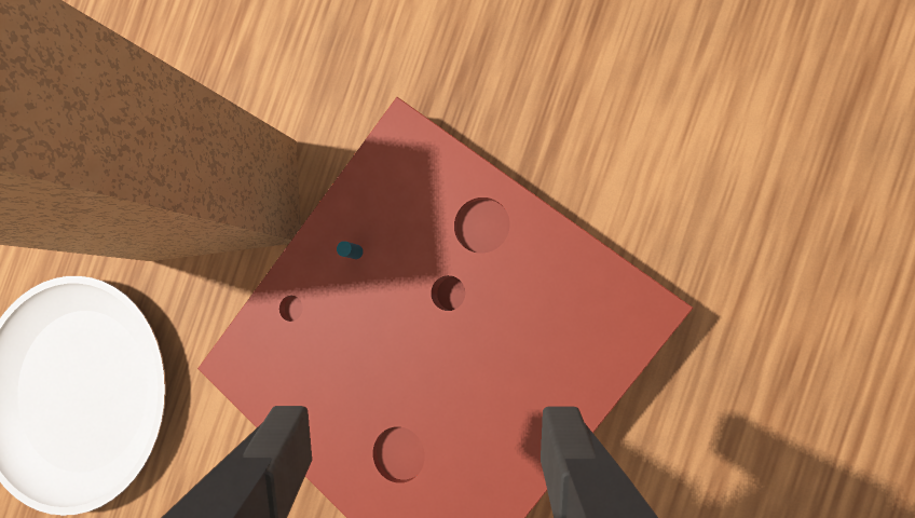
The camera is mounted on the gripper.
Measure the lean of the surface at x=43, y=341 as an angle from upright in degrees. 90°
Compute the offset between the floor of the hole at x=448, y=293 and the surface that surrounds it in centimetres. 1cm
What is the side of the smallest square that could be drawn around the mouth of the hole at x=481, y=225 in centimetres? 3cm
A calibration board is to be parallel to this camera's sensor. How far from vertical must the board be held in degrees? 76°
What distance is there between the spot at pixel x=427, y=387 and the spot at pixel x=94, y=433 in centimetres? 22cm
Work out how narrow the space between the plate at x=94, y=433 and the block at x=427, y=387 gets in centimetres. 3cm
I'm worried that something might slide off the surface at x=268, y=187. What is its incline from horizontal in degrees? 90°
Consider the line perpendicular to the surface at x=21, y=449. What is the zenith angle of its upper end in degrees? 22°
